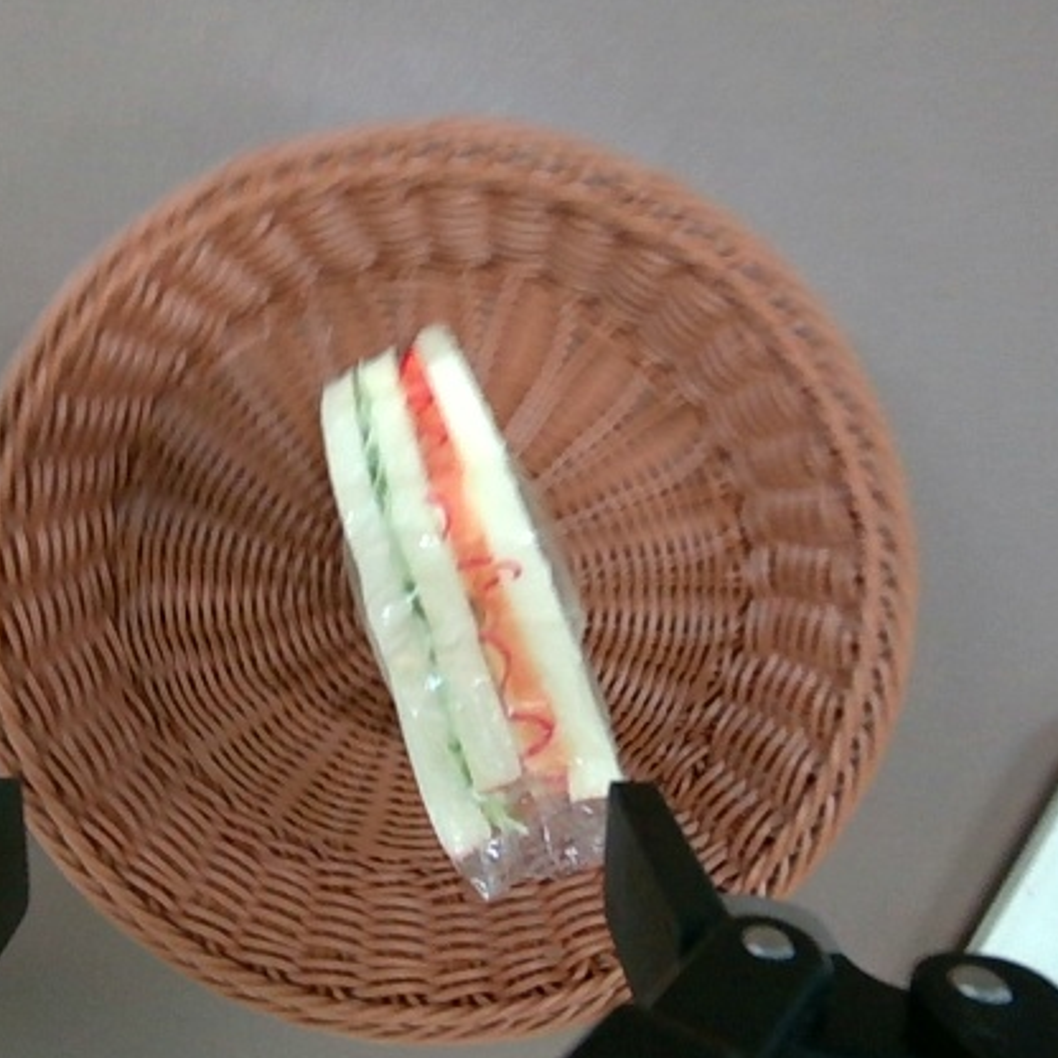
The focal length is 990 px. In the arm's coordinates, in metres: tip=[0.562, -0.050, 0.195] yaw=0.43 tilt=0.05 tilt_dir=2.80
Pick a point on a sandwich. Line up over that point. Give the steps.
Sandwich: pixel (456, 596)
Going straight down, the gripper lands at: (360, 630)
Offset right in the image ≈ 0.025 m
Offset up in the image ≈ 0.011 m
Image right, in the arm's axes = (cos(yaw), sin(yaw)) = (cos(0.43), sin(0.43)) = (0.909, 0.417)
Image up, in the arm's axes = (-sin(yaw), cos(yaw)) = (-0.417, 0.909)
Move = offset right × image right + offset up × image up = 0.025 × (0.909, 0.417) + 0.011 × (-0.417, 0.909) = (0.018, 0.020) m
New position = tip + move = (0.562, -0.050) + (0.018, 0.020) = (0.580, -0.030) m
Distance to move = √(0.018² + 0.020²) = 0.027 m
Lined up before moving (within 0.02 m)? 0.027 ≥ 0.02, so no
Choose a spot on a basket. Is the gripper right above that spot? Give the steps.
Basket: pixel (133, 621)
Going straight down, the gripper lands at: (360, 630)
Offset right in the image ≈ -0.087 m
Offset up in the image ≈ -0.021 m
Image right, in the arm's axes = (cos(yaw), sin(yaw)) = (cos(0.43), sin(0.43)) = (0.909, 0.417)
Image up, in the arm's axes = (-sin(yaw), cos(yaw)) = (-0.417, 0.909)
Move = offset right × image right + offset up × image up = -0.087 × (0.909, 0.417) + (-0.021) × (-0.417, 0.909) = (-0.070, -0.055) m
New position = tip + move = (0.562, -0.050) + (-0.070, -0.055) = (0.492, -0.105) m
Distance to move = √((-0.070)² + (-0.055)²) = 0.089 m
Lined up (within 0.02 m)? 0.089 ≥ 0.02, so no
